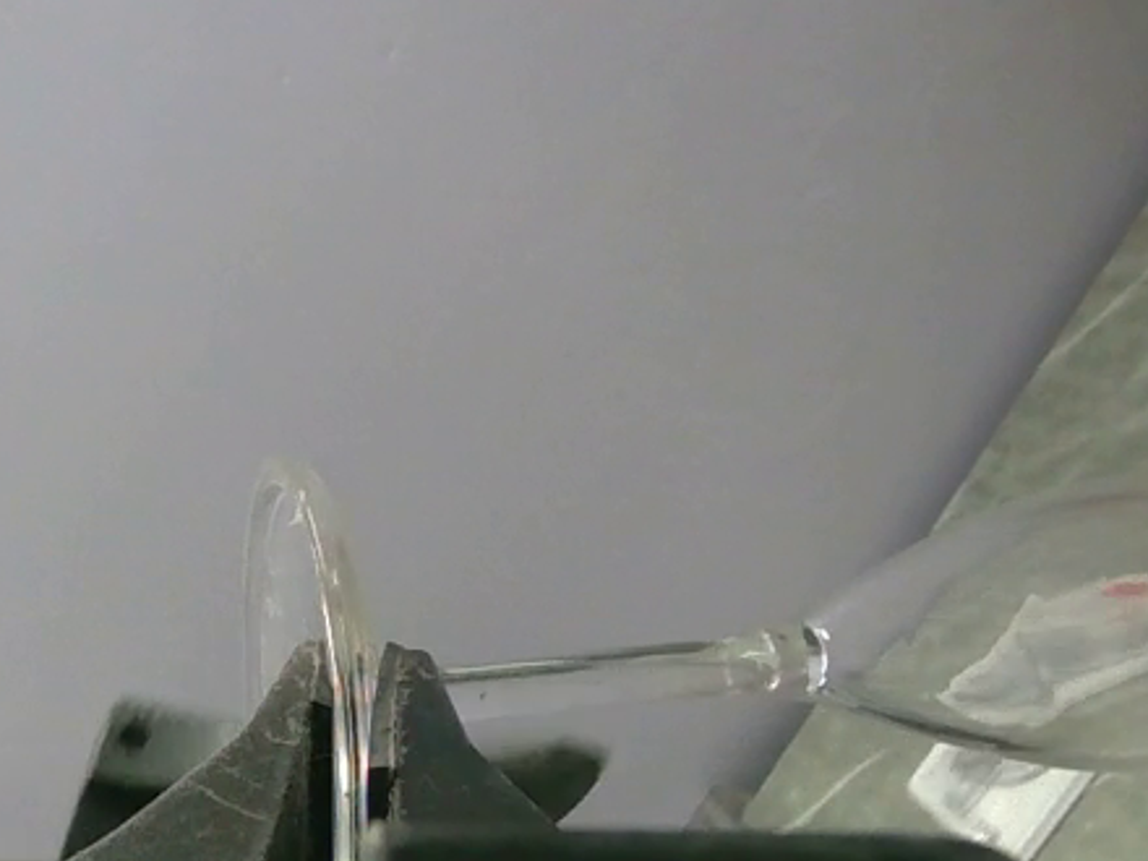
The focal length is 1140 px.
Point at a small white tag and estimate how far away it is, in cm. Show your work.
Position in the image: (1000, 802)
Endpoints: (925, 760), (1061, 820)
Size in the image = sqrt((1061 - 925)^2 + (820 - 760)^2) = 149 px
Actual size ≈ 7.7 cm
Depth = focal length * actual size / size in the image = 1140 * 7.7 / 149 = 58.9 cm
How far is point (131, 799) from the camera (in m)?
0.26
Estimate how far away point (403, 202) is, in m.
0.56
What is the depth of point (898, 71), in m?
0.59
